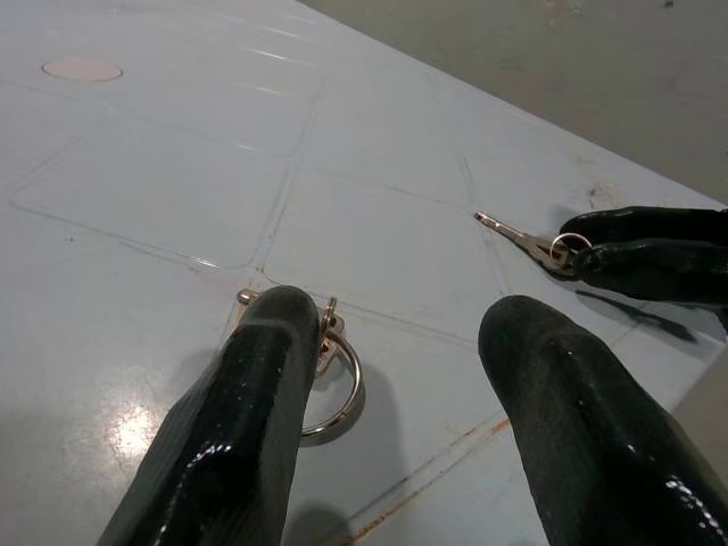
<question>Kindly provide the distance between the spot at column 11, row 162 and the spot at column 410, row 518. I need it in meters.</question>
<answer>approx. 0.228 meters</answer>
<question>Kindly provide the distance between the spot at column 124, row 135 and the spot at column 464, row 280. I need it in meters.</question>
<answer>approx. 0.200 meters</answer>
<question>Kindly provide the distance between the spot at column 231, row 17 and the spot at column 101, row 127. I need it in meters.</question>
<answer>approx. 0.376 meters</answer>
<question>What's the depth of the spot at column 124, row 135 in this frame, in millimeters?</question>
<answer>approx. 252 millimeters</answer>
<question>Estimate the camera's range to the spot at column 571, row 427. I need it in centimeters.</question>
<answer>approx. 6.7 centimeters</answer>
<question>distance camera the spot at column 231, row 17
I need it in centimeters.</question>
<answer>approx. 55.4 centimeters</answer>
